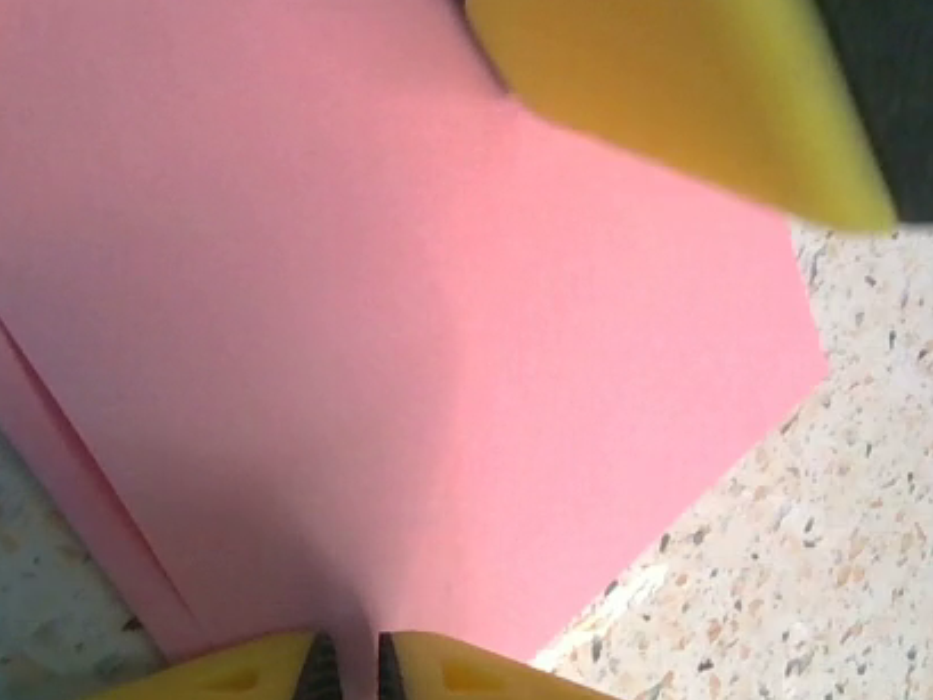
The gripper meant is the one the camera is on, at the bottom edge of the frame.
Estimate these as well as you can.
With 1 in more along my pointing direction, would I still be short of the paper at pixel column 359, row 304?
no
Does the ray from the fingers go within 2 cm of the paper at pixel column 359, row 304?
no
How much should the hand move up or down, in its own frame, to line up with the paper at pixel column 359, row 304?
up 1.4 in
